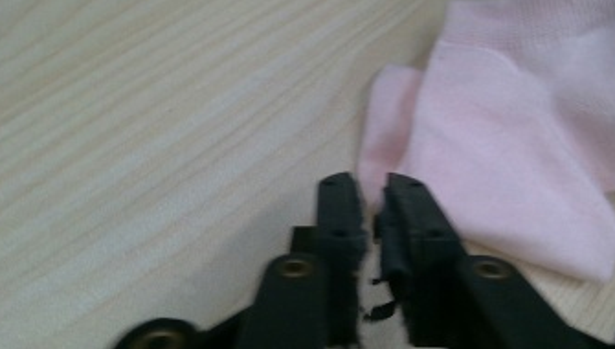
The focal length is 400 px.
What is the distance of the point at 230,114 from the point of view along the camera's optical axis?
14.3cm

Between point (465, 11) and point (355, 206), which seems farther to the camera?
point (465, 11)

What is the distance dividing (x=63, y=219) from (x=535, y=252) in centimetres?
13.8

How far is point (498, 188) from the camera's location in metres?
0.103

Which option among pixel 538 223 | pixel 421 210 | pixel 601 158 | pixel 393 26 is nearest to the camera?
pixel 421 210

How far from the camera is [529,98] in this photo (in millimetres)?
127

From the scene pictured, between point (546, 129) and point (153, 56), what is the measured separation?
0.138m

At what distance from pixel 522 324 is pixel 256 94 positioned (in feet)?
0.380

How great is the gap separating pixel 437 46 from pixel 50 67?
0.438 feet

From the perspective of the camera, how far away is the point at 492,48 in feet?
0.409

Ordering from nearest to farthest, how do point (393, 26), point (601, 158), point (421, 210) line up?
point (421, 210) → point (601, 158) → point (393, 26)

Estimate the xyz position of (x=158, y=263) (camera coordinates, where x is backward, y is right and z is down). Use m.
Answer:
(-0.121, -0.044, 0.027)

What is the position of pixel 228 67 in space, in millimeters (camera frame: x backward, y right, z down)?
(-151, -29, -40)

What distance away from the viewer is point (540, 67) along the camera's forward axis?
128 millimetres

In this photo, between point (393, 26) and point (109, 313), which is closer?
point (109, 313)

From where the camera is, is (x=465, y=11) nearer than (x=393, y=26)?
Yes

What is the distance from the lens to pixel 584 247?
114 millimetres

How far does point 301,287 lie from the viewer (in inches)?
2.61

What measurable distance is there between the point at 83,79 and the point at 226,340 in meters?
0.119

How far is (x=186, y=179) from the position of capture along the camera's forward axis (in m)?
0.132

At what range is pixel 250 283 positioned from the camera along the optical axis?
0.120 m

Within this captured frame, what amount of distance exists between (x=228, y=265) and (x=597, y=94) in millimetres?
127

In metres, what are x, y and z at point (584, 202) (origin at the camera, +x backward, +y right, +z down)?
(-0.115, 0.084, 0.009)
